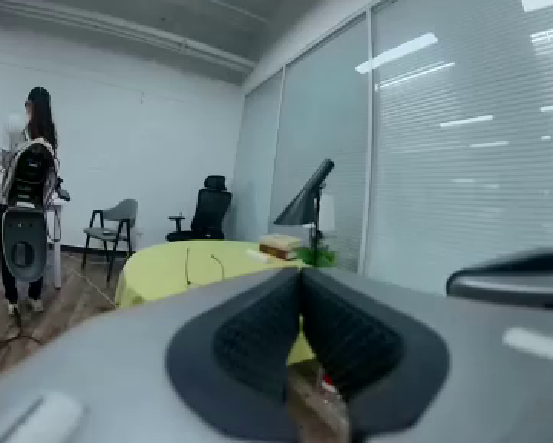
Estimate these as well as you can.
Is pixel <107, 183> set back farther from the camera than pixel <376, 218>?
Yes.
What's the distance from my viewpoint to pixel <104, 55> in meters? Roughly is fine.
2.1 meters.
Does pixel <207, 25> appear deeper in the image than pixel <297, 51>?
Yes.
